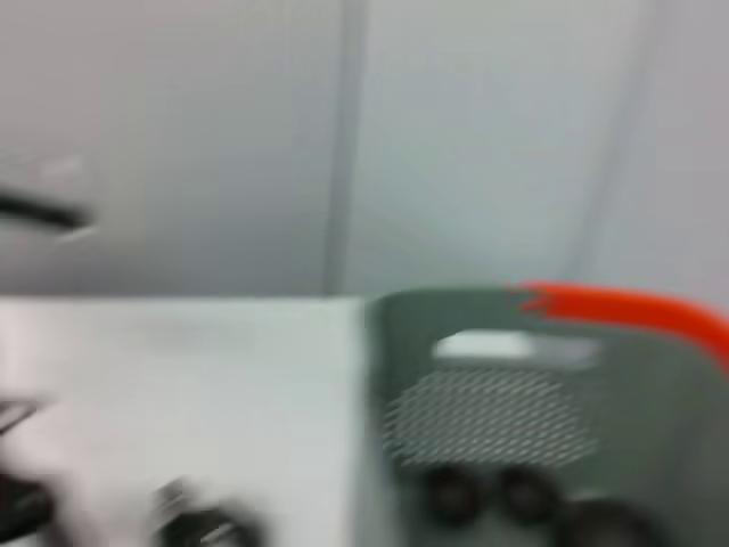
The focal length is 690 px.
Operator: Depth difference? the spot at (260, 91) vs. the spot at (684, 451). Answer in cm. No need to be exact. Don't use digits.
Robot: Twenty-one centimetres
Operator: between the spot at (312, 234) and the spot at (609, 380) which is further from camera
Robot: The spot at (312, 234)
Operator: Say the depth of the spot at (383, 313). Answer in cm. No need to be exact. Don't use digits.
Robot: Forty-three centimetres
Operator: How far is the spot at (260, 91) away from the spot at (684, 451) in cm? No need to be exact. Don't use digits.
Robot: Forty-nine centimetres
Operator: Distance of the spot at (491, 290) from the lens in cm? No need to be exact. Don't use digits.
Robot: Forty-five centimetres
Operator: Let me know the depth of the spot at (121, 226). Answer in cm. No need to be exact. Don't use digits.
Robot: Seventy-six centimetres
